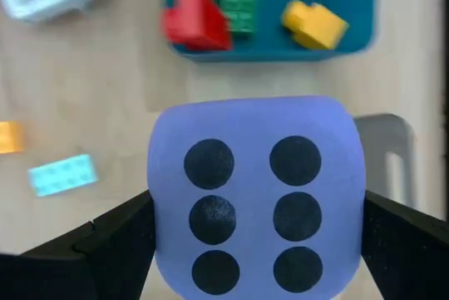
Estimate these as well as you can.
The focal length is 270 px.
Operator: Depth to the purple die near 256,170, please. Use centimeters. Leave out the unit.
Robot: 8.6
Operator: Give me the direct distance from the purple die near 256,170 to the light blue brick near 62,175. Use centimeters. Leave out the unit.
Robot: 27.2
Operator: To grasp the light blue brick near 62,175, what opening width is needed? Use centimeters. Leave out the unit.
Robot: 3.2
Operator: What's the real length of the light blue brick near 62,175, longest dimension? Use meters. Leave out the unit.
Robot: 0.074
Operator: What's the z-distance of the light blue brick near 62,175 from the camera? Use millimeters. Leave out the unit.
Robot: 285
